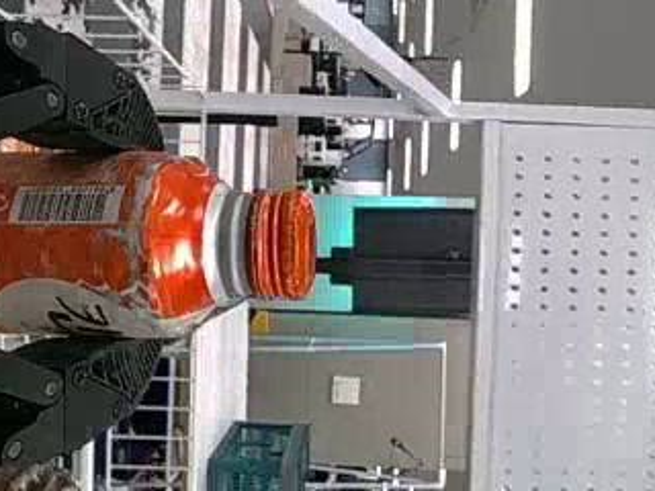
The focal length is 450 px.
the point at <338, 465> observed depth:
6.6 ft
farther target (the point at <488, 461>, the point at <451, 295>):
the point at <451, 295>
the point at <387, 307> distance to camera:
4.5 ft
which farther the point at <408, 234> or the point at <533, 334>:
the point at <408, 234>
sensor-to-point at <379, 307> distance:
4.5 ft
